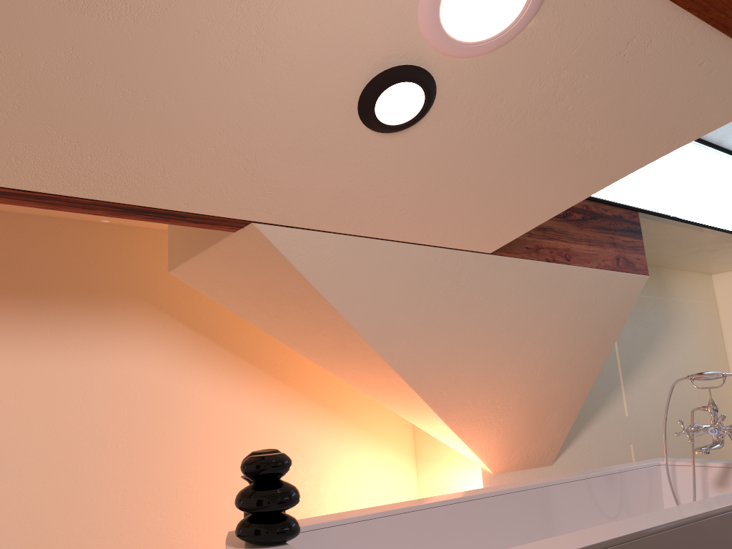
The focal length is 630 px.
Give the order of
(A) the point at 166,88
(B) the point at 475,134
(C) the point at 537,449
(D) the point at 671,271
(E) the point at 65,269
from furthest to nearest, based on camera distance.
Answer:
1. (D) the point at 671,271
2. (C) the point at 537,449
3. (E) the point at 65,269
4. (B) the point at 475,134
5. (A) the point at 166,88

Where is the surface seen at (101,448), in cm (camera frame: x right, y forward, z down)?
(-120, 287, 67)

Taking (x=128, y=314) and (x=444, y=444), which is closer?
(x=128, y=314)

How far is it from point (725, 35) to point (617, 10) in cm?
50

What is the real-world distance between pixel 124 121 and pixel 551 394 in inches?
103

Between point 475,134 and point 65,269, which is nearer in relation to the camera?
point 475,134

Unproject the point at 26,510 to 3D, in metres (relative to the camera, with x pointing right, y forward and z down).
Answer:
(-1.43, 2.66, 0.89)

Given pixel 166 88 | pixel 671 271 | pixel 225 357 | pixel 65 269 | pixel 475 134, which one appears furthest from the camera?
pixel 671 271

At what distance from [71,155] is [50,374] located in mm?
1525

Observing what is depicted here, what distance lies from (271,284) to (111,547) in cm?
149

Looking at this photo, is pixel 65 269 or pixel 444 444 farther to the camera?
pixel 444 444

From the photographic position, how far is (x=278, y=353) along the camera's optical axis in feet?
11.4

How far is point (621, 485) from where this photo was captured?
2.55m

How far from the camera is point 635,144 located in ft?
7.85

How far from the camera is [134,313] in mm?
3069

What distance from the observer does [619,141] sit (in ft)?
7.70

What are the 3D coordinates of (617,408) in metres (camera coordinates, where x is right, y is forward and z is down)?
(1.70, 4.28, 0.73)

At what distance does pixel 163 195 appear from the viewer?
1.81 meters

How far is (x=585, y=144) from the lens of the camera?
7.53 feet

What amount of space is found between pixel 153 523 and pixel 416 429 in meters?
1.63

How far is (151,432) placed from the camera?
301 cm

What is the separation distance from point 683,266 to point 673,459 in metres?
2.71

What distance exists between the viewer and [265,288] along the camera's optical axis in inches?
95.1
